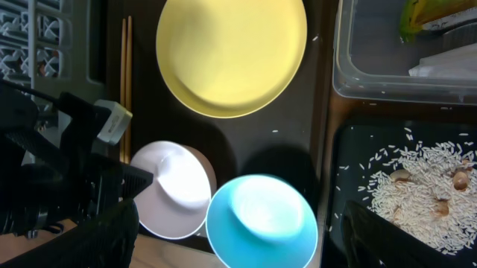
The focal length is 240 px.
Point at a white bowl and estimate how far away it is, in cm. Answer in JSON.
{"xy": [173, 202], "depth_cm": 33.5}
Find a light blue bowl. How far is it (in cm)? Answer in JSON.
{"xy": [242, 249], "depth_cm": 28.5}
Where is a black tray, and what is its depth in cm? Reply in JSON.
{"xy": [356, 146], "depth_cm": 26.4}
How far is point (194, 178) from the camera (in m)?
0.32
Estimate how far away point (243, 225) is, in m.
0.30
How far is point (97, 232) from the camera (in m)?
0.07
